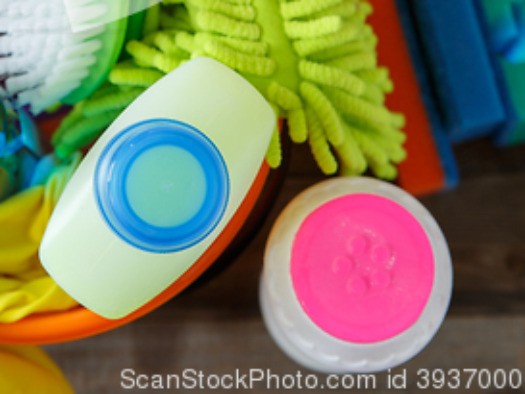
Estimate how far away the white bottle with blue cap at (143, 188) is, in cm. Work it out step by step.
Endpoints: (245, 80), (71, 297)
Real size ≈ 9.5 cm
Size in pixels = √((245 - 71)² + (297 - 80)²) = 278 px
Focal length ≈ 2060 px
Depth = focal length × real size / size in pixels = 2060 × 9.5 / 278 = 70.4 cm
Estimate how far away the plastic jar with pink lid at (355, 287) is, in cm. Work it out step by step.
Endpoints: (355, 177), (355, 372)
Real size ≈ 7.2 cm
Size in pixels = 372 - 177 = 195 px
Depth = focal length × real size / size in pixels = 2060 × 7.2 / 195 = 76.1 cm
